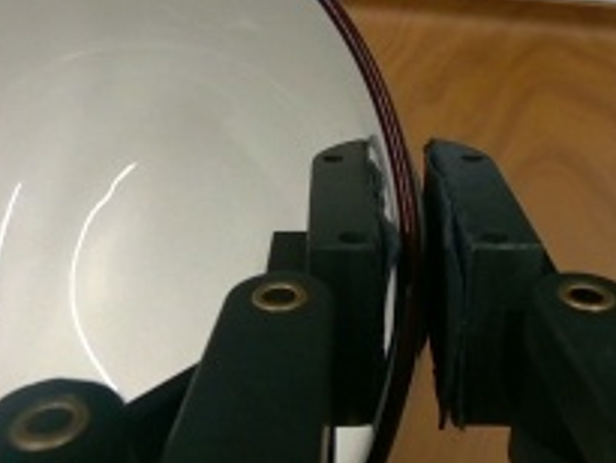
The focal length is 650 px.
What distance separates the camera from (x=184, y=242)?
0.14 metres

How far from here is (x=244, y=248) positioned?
139 mm

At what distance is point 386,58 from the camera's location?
29.2 cm

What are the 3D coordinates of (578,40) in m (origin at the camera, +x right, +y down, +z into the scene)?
(0.119, -0.084, 0.277)

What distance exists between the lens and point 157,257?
0.15 meters

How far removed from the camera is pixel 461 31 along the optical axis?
0.29 m

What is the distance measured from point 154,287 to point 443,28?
202 millimetres

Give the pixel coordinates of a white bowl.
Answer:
(19, 214)

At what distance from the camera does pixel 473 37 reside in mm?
287

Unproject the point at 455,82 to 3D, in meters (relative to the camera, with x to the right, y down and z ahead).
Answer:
(0.065, -0.065, 0.280)

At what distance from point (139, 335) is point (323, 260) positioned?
80mm

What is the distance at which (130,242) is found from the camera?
14.7 centimetres

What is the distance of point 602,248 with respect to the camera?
0.793 feet

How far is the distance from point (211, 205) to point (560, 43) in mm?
205
